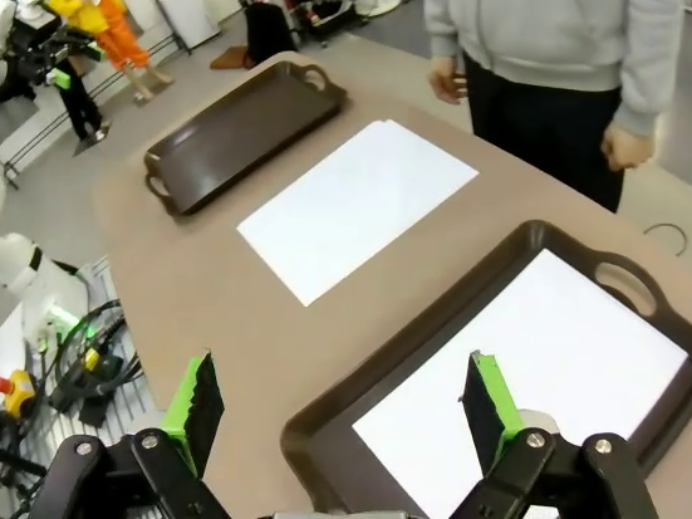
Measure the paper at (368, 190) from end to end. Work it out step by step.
Physical span ≈ 30.4 cm
Endpoints: (272, 267), (430, 143)
Span in pixels = √((430 - 272)² + (267 - 143)²) = 201 px
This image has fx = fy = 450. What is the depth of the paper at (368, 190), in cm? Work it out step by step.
Depth = focal length × physical span / span in pixels = 450 × 30.4 / 201 = 68.1 cm
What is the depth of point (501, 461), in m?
0.083
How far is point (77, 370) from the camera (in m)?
0.771
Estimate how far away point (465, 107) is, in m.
2.074
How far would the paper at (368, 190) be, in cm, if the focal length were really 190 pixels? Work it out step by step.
Depth = focal length × physical span / span in pixels = 190 × 30.4 / 201 = 28.7 cm
